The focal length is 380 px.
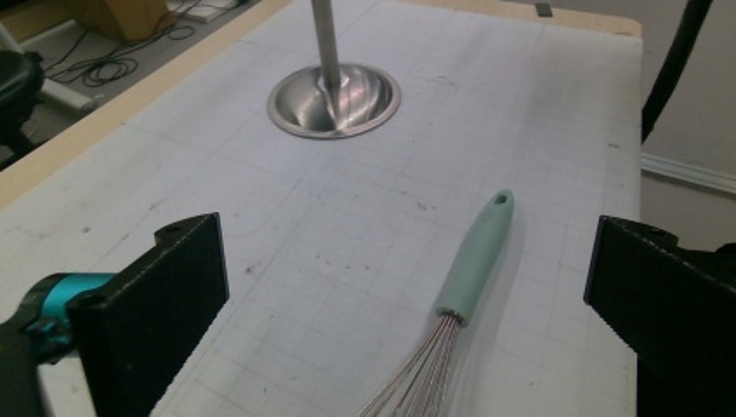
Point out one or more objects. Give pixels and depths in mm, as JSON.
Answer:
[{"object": "stand", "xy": [335, 96], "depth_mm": 410}, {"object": "whisk", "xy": [455, 327], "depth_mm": 232}]

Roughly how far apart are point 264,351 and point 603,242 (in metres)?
0.221

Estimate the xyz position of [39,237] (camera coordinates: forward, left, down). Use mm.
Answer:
(314, 277, 24)

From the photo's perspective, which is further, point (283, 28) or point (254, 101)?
point (283, 28)

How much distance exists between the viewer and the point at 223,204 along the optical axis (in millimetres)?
328

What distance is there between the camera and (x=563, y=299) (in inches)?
10.12

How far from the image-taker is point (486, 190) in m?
0.324

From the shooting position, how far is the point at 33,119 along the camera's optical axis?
1.528m

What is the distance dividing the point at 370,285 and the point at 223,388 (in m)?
0.114

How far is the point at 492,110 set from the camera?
397 mm

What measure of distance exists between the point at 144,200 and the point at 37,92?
0.923 meters

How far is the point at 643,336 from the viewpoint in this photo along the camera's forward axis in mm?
66

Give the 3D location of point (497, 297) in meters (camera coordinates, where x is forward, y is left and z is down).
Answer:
(0.260, -0.089, 0.062)

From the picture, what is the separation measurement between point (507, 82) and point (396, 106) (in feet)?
0.449

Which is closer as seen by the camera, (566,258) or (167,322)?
(167,322)

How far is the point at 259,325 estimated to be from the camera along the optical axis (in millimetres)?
255

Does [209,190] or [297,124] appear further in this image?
[297,124]

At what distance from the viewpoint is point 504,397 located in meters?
0.220
